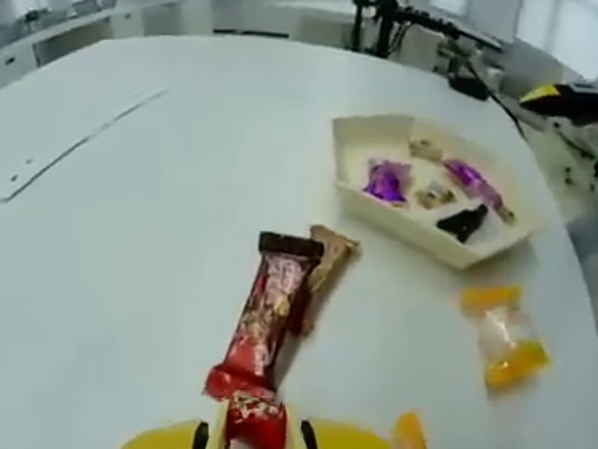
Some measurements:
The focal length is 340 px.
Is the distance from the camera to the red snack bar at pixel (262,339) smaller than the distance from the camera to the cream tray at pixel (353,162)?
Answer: yes
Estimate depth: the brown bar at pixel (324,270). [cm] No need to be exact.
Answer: 21
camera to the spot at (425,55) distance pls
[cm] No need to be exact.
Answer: 202
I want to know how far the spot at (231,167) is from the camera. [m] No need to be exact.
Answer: 0.30
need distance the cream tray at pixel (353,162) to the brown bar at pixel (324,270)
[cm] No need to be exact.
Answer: 15
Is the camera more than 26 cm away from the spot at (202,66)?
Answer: yes
